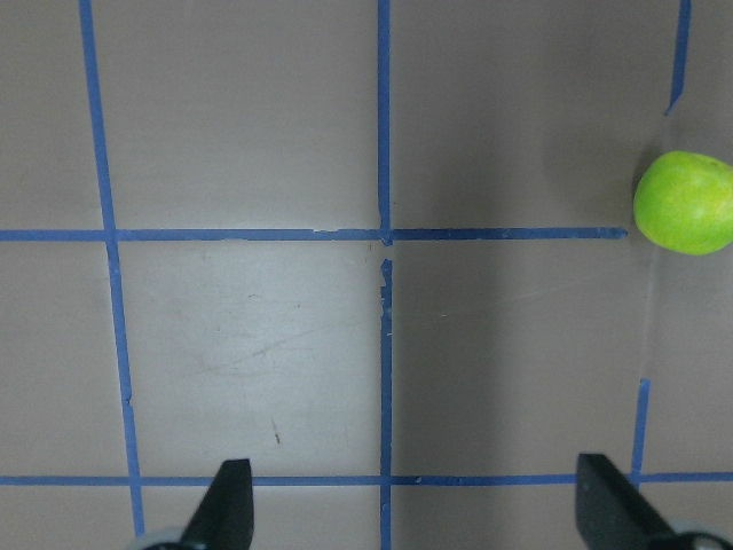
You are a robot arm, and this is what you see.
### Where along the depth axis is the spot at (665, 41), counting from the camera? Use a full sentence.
Along the camera's viewing axis, the spot at (665, 41) is 430 millimetres out.

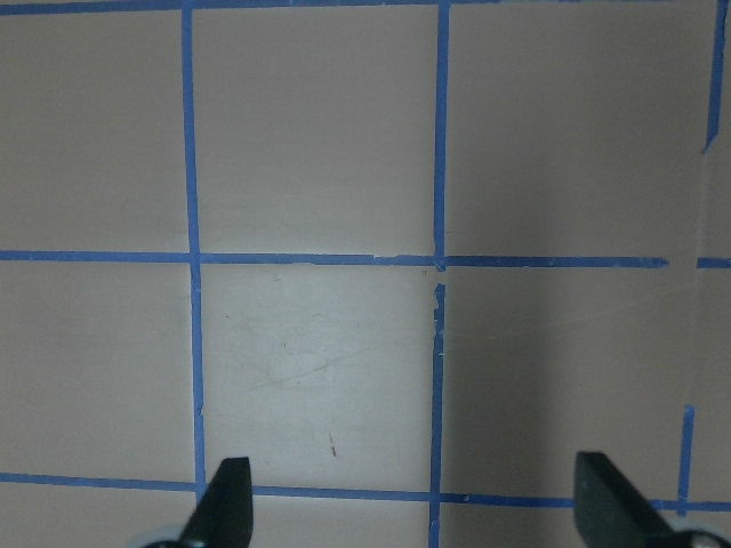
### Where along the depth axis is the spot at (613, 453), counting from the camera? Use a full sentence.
Along the camera's viewing axis, the spot at (613, 453) is 510 millimetres out.

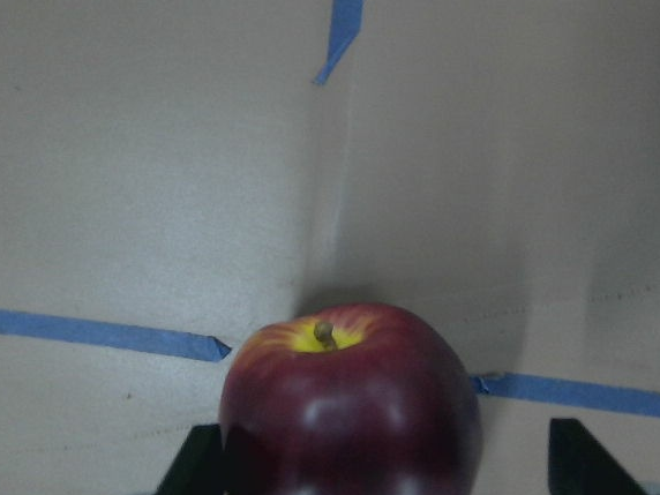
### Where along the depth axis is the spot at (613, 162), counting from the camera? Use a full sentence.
Along the camera's viewing axis, the spot at (613, 162) is 174 millimetres out.

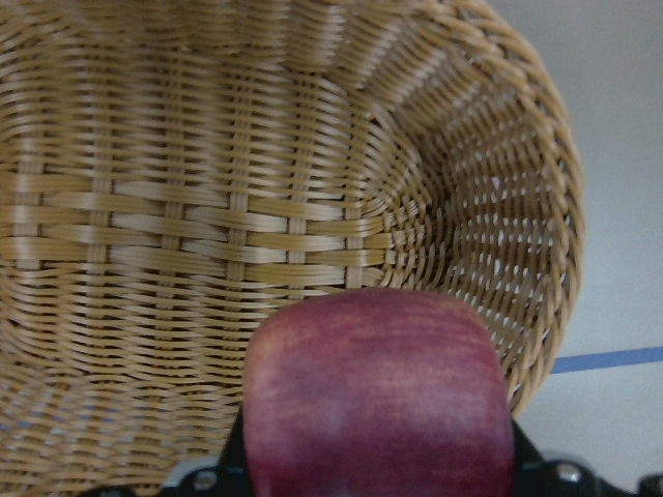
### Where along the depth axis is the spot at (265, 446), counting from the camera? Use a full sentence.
Along the camera's viewing axis, the spot at (265, 446) is 136 millimetres out.

